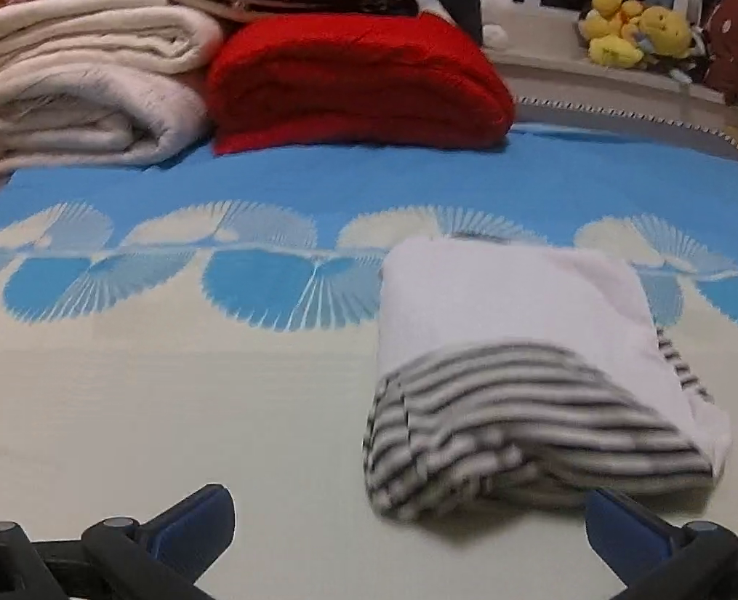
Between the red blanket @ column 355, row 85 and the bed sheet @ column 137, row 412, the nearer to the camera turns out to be the bed sheet.
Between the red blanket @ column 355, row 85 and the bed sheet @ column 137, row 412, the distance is 71.7 centimeters.
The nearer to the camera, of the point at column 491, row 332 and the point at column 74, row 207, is the point at column 491, row 332.
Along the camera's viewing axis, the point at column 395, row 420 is 33.7 centimeters out.
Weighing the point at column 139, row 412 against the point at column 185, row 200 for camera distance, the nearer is the point at column 139, row 412.
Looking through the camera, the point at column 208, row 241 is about 68.7 centimeters away.
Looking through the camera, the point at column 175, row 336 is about 50.9 centimeters away.
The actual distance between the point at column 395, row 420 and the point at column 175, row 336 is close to 27.3 centimeters.
